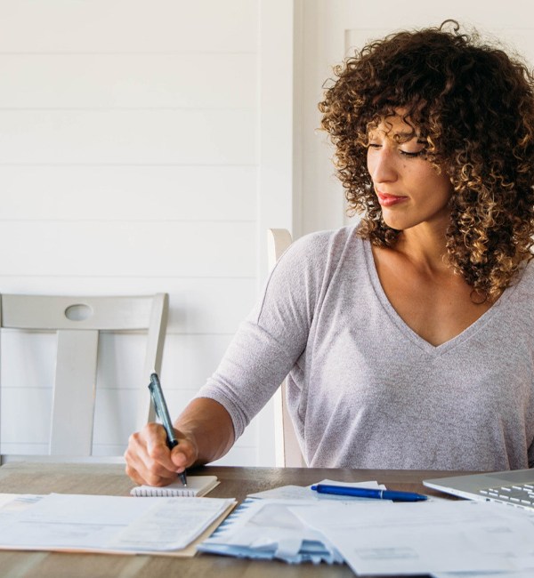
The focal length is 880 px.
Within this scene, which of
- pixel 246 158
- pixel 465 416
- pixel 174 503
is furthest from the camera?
pixel 246 158

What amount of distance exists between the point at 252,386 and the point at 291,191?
1094 millimetres

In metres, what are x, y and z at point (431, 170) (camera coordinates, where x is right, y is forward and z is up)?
(0.26, 1.39, 0.19)

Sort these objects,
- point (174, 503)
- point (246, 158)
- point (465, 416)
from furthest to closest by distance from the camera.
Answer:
point (246, 158)
point (465, 416)
point (174, 503)

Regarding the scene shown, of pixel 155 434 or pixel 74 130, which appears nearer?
pixel 155 434

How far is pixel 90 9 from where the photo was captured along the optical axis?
93.2 inches

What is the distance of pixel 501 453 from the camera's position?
131cm

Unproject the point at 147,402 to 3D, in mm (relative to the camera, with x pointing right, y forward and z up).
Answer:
(-311, 2291, -295)

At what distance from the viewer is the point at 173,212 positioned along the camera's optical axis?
2383 millimetres

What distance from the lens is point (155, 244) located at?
7.82 feet

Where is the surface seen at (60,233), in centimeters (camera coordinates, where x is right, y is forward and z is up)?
(-56, 240, 15)

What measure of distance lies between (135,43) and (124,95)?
143 mm

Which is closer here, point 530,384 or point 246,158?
point 530,384

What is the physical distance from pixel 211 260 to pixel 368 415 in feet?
3.77

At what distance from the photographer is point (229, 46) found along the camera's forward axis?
235cm

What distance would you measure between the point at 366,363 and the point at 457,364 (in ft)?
0.44

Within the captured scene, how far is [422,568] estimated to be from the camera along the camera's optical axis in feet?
2.19

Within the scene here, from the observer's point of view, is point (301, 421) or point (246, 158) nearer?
point (301, 421)

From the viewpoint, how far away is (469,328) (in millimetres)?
1345

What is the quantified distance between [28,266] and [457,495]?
1.74 meters

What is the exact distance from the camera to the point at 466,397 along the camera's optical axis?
1.29 meters

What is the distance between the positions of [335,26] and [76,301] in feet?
3.35

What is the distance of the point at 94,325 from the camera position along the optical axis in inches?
91.6
